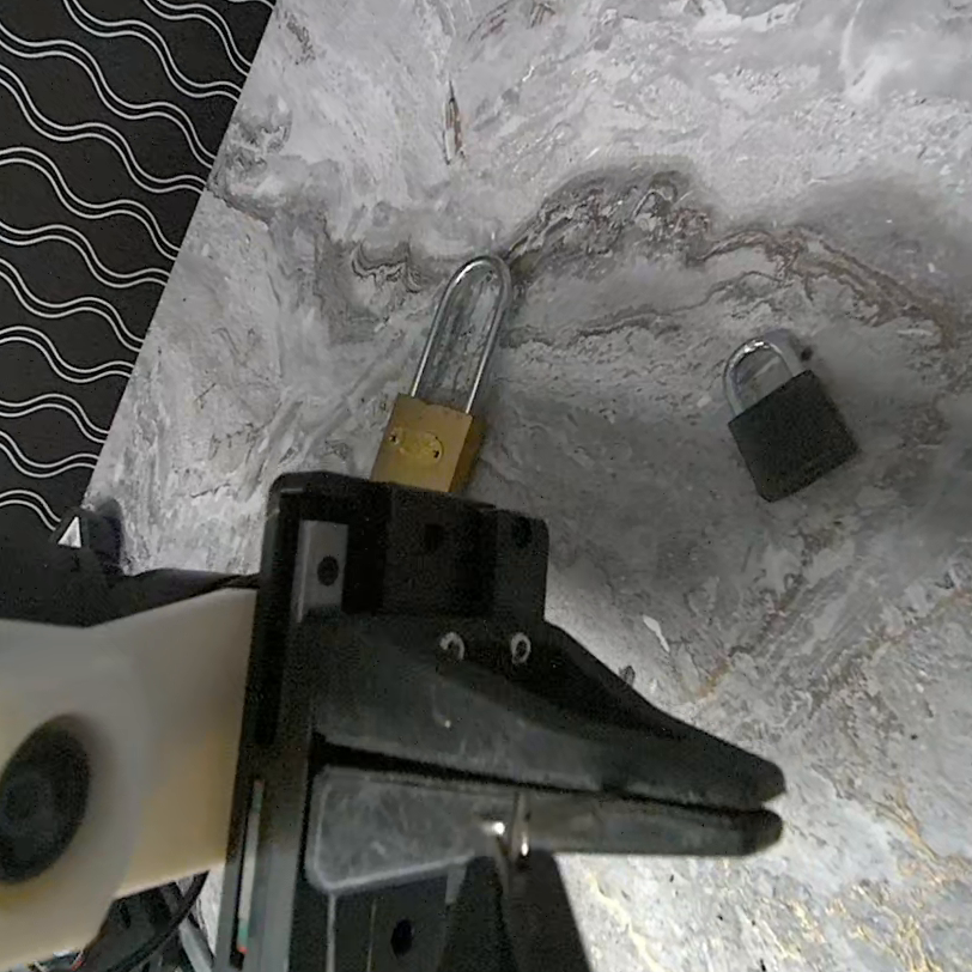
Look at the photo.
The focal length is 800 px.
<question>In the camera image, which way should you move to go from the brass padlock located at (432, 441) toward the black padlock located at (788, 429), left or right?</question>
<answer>right</answer>
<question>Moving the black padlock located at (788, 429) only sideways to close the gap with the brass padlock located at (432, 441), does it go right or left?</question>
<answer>left</answer>
